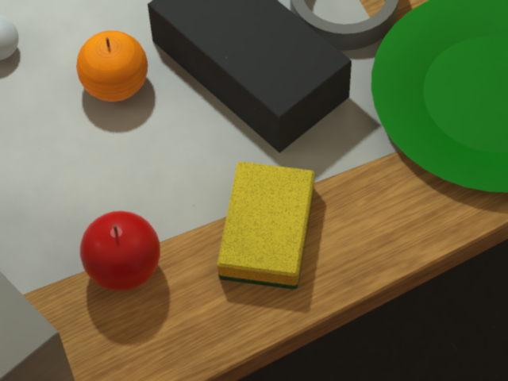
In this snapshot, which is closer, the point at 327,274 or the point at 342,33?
the point at 327,274

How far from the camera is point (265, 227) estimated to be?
1.090 m

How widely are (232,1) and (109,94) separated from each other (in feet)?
0.438

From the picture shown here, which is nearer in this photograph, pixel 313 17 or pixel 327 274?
pixel 327 274

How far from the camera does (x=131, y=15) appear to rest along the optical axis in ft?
4.056

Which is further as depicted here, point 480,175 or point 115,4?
point 115,4

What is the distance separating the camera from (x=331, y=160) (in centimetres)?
115.1

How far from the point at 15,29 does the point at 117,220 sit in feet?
0.776

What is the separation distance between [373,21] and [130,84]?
221 millimetres

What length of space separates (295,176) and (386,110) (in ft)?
0.349

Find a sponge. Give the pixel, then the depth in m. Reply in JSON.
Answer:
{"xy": [266, 225], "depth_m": 1.090}

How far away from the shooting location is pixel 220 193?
3.730 ft

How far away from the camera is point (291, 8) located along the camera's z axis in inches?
48.04

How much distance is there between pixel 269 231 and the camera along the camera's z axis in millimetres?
1088

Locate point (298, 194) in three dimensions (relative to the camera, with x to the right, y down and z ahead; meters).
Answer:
(0.036, 0.004, 1.105)

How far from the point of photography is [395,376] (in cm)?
170.0

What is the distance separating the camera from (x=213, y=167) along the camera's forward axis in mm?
1150

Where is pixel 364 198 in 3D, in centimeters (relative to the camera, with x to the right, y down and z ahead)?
(9.2, 0.7, 113.1)
